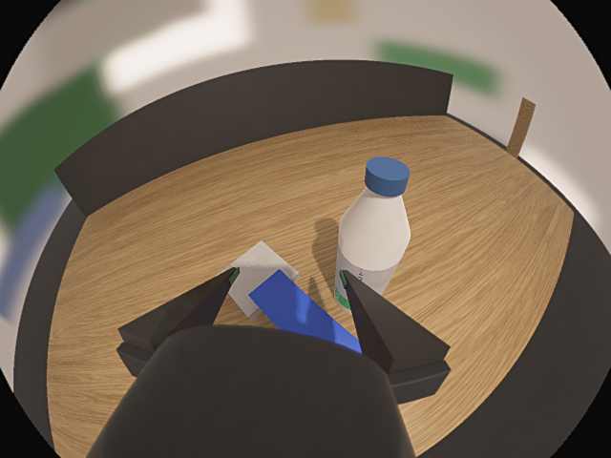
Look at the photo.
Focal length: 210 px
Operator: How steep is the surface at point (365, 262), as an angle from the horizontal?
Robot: 90 degrees
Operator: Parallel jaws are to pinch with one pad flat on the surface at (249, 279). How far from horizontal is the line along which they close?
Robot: 90 degrees
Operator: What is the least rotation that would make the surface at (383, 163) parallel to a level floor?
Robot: 0 degrees
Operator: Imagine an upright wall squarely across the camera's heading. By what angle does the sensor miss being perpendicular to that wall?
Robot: 42 degrees
